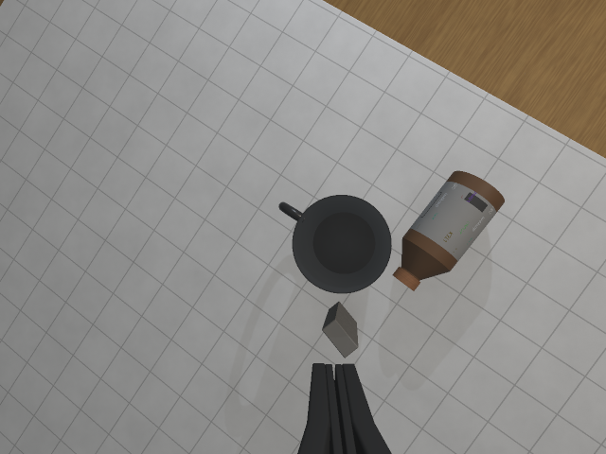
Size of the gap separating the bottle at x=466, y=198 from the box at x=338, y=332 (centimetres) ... 7.2
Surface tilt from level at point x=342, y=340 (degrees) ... 1
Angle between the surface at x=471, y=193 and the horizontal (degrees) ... 14
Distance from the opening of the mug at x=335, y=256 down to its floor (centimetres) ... 11.3
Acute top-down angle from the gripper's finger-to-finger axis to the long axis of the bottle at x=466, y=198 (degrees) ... 53
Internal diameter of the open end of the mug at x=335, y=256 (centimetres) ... 9.2
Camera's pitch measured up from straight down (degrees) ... 9
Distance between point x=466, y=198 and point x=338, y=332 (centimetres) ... 19.4
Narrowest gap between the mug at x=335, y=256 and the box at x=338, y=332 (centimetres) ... 2.8
